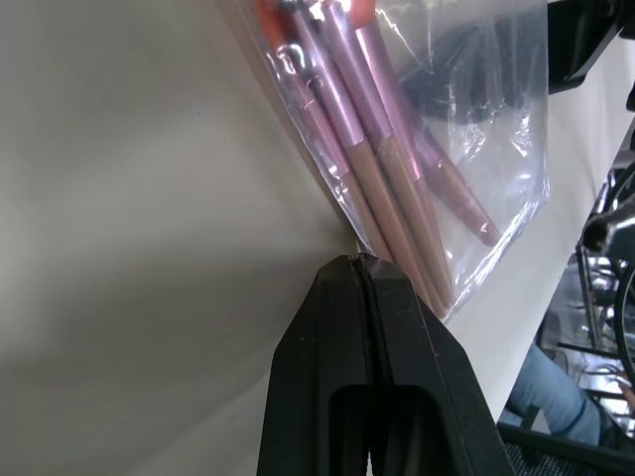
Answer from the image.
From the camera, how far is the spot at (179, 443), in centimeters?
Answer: 8
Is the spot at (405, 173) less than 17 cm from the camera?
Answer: yes
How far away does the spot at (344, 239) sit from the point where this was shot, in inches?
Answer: 4
